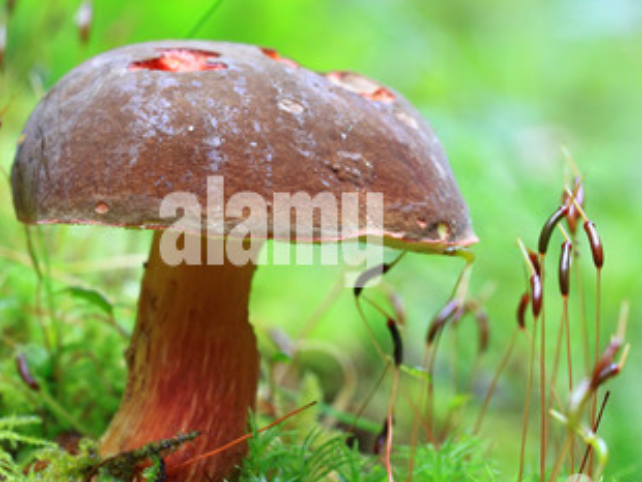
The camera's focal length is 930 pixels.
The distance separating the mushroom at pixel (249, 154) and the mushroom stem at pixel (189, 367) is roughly 29 mm.
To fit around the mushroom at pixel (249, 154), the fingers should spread 40 mm.
